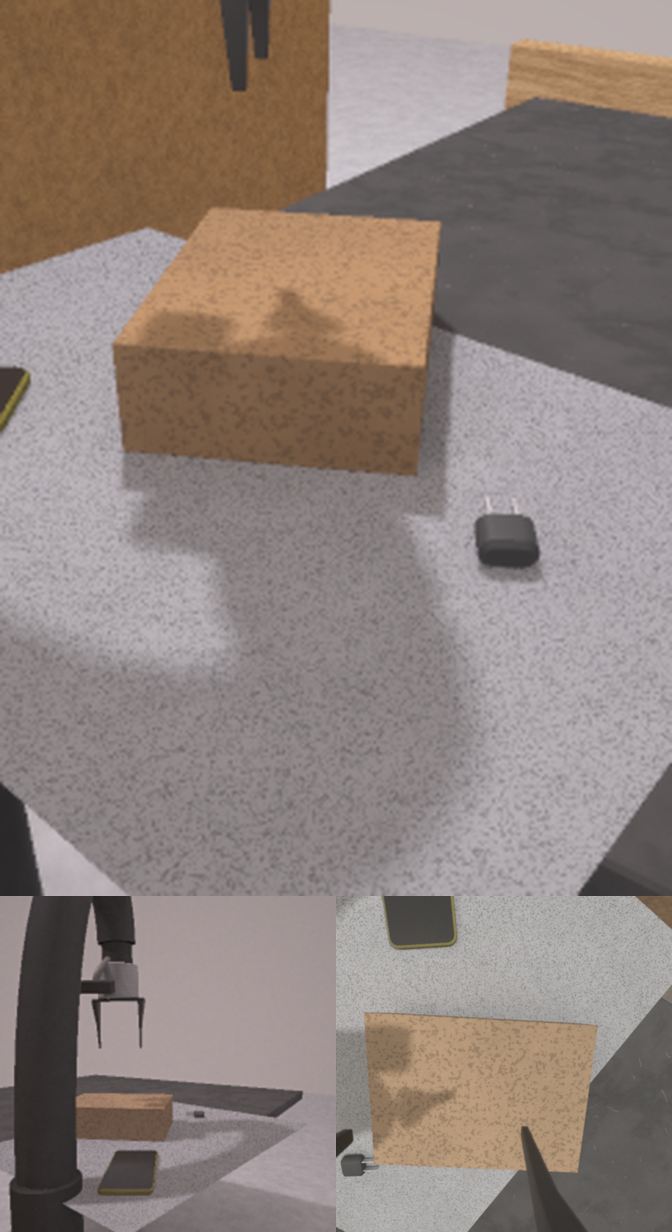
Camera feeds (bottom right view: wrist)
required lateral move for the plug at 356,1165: left
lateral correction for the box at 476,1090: 0.8cm right
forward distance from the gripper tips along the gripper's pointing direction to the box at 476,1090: 11.2cm
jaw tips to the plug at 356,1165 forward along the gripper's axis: 16.5cm
